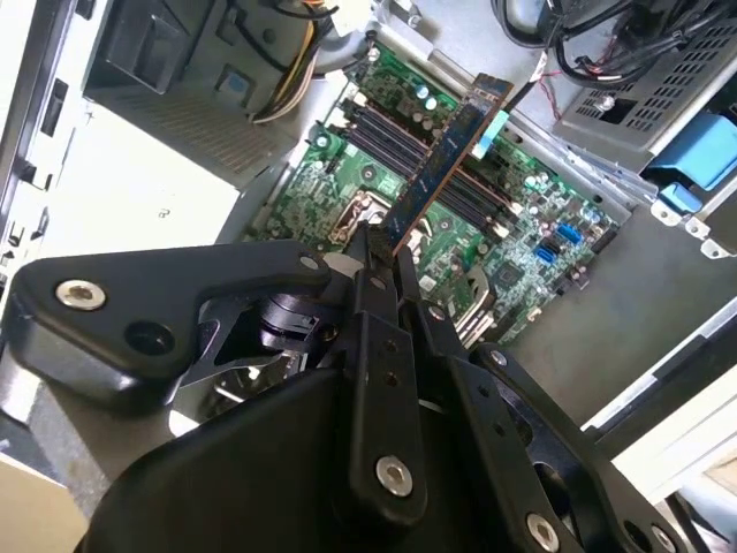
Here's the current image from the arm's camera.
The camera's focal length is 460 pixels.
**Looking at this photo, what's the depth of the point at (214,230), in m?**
0.235 m

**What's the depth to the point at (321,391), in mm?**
82 mm

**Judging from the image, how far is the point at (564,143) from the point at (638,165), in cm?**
11.3 cm

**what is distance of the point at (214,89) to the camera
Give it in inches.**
13.7 in

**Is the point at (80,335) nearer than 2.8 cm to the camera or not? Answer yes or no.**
No

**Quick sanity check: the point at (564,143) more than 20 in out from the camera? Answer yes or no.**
No

